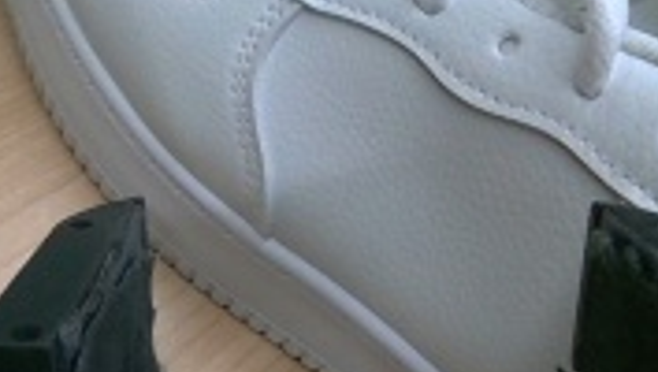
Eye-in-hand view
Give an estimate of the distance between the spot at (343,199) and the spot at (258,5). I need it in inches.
About 1.6 inches.
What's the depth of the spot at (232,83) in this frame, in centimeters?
About 15.9 centimeters.
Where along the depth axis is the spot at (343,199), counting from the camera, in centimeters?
About 15.5 centimeters.
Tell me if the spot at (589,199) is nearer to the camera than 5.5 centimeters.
No.
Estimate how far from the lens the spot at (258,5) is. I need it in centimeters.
About 15.8 centimeters.
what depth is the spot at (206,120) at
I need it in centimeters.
About 16.2 centimeters.
